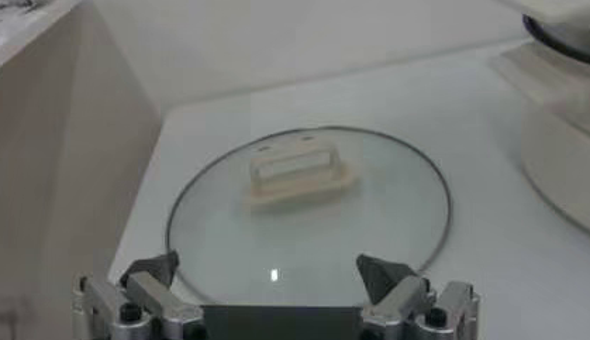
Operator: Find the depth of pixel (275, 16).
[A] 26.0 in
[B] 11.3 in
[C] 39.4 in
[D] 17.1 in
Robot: A
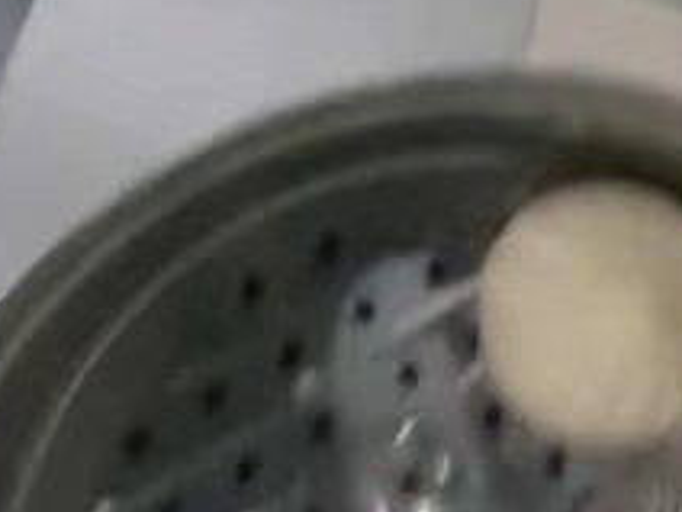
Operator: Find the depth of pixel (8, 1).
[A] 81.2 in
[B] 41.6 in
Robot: B
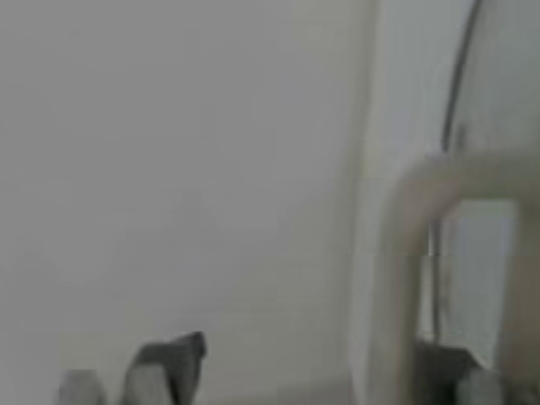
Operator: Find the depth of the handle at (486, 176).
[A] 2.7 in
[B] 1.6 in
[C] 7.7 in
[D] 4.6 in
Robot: C
